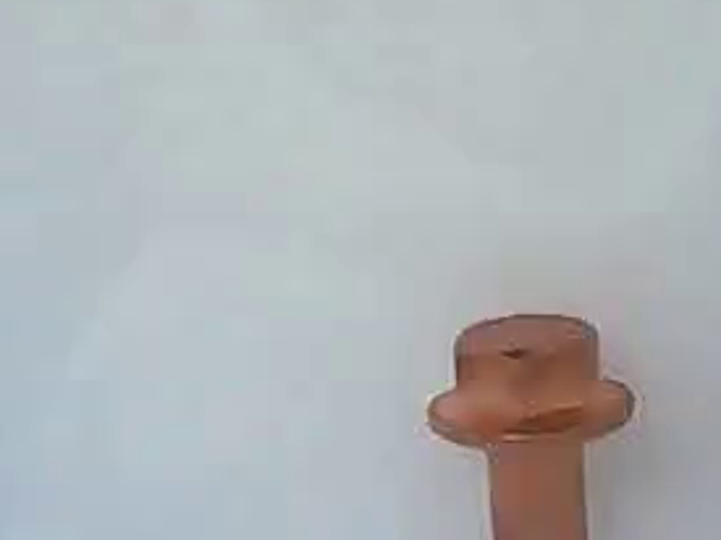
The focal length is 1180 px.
Operator: dist pixel (488,302) to pixel (3,176) (metres)? A rough figure will do. Digits only.
Robot: 0.12
Operator: Tell me the distance from the viewpoint to pixel (82,45). Give it in metres. A rough figure will do. Digits only.
Robot: 0.29
Operator: Pixel (389,268): more than 0.1 meters from the lens or not?
Robot: yes
Operator: What's the distance from my viewpoint to pixel (488,302) (metres)? A rough figure will do. Digits only.
Robot: 0.29
Operator: Tell me how far it is between pixel (389,268) and pixel (620,538). Give it in metres. A rough figure will do. Digits only.
Robot: 0.08
Operator: For this image, determine the depth of pixel (638,467). Give it in metres. A rough figure will do. Digits only.
Robot: 0.29
